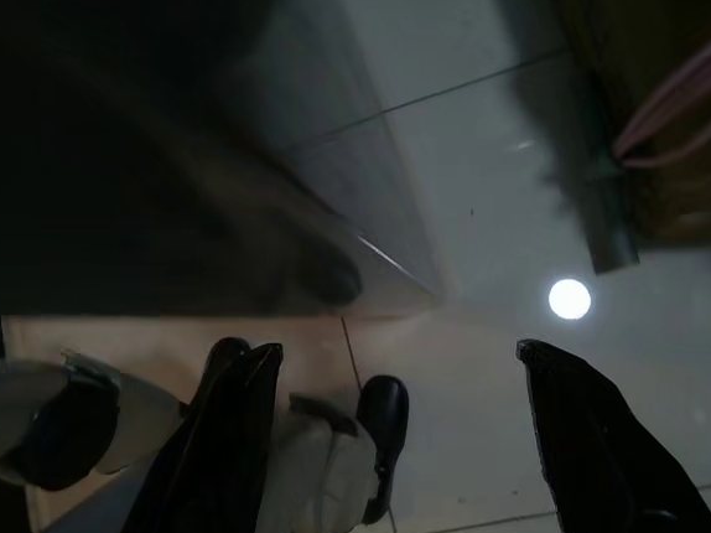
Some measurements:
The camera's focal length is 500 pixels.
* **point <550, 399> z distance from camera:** 9.8 centimetres.
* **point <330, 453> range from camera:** 37.0 centimetres.
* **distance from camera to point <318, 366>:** 69.0 centimetres.
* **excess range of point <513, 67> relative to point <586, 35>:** 10.5 centimetres.
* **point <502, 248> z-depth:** 64.5 centimetres.
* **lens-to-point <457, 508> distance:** 62.9 centimetres.
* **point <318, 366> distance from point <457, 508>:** 25.3 centimetres.
